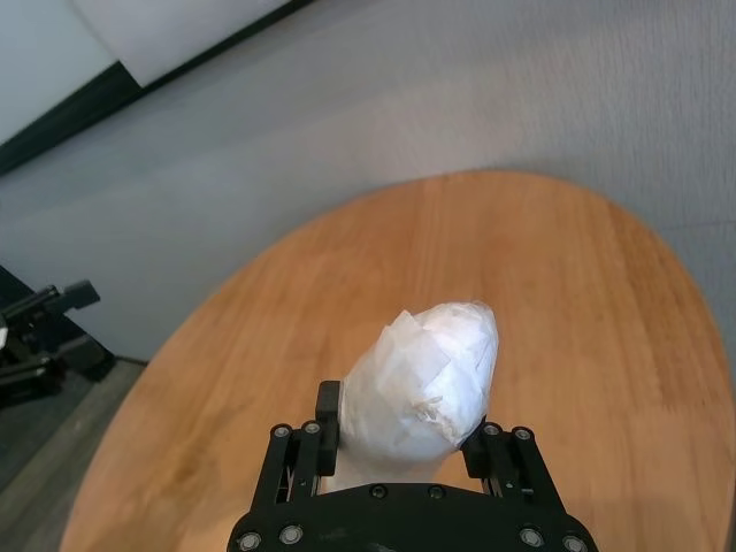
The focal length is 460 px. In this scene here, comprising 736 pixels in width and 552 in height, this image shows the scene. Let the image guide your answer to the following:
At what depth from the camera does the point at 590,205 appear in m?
0.406

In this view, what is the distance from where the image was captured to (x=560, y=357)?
1.031ft

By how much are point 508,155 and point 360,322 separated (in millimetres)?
258

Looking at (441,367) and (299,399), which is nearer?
(441,367)

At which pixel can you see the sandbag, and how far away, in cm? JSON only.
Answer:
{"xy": [424, 378], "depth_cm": 12.3}

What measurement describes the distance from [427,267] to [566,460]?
0.766ft

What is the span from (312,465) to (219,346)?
1.445 ft

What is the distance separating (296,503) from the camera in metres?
0.113

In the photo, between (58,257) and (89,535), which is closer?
(89,535)

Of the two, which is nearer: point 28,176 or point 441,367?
point 441,367

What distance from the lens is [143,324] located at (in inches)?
67.72

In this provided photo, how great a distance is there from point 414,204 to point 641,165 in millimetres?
244

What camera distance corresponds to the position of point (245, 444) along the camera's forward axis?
40.1 centimetres

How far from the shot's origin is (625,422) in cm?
26.4

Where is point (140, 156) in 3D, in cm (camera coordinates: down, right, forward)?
(-22.8, -42.5, 84.4)

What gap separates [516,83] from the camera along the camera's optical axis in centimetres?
45.1

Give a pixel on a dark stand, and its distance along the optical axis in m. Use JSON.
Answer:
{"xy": [40, 335], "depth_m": 0.326}

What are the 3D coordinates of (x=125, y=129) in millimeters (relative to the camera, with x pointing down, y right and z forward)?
(-265, -430, 800)

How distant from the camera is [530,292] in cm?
36.9
